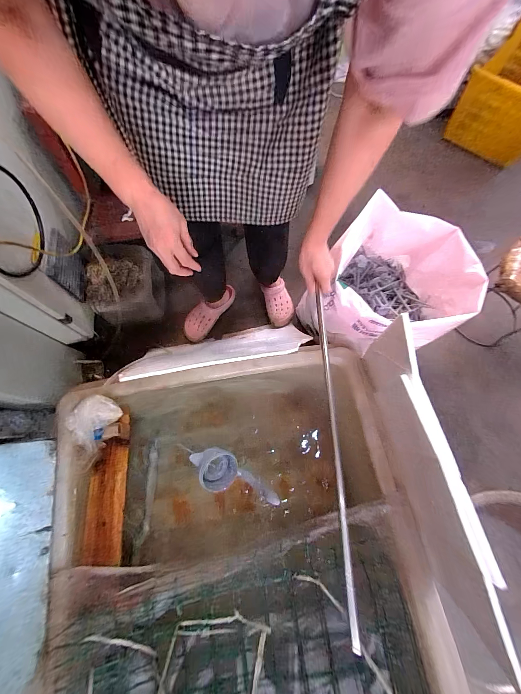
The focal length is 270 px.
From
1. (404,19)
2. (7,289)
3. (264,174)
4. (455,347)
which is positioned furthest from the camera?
(455,347)

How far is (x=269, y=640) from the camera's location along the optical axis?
0.575 meters

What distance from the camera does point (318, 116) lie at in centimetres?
44.8

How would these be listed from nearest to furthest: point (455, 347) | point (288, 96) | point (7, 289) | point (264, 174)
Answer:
point (288, 96) < point (264, 174) < point (7, 289) < point (455, 347)

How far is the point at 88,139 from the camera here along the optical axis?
0.345 metres

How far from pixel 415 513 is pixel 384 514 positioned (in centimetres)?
6.6

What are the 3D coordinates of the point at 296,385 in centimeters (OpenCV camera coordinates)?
(11.7, 12.4, 87.3)

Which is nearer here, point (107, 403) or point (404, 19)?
point (404, 19)

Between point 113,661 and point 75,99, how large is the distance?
3.127 feet

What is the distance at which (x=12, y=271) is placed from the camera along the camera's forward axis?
0.581m

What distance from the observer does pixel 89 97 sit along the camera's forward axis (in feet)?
1.099

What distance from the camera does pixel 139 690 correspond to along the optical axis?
543 mm

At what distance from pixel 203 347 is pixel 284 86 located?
712 mm

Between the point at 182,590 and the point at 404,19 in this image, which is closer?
the point at 404,19

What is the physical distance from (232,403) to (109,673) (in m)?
0.607

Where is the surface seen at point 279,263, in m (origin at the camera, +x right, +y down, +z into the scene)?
(0.061, -0.270, 0.875)

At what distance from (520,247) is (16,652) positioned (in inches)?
63.95

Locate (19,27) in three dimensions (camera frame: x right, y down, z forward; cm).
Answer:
(-24.8, -33.0, 28.0)

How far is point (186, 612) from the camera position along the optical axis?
58.1 cm

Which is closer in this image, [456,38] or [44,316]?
[456,38]

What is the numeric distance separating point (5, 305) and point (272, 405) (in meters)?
0.719

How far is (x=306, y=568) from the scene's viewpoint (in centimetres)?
61.0

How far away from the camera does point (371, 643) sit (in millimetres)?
569
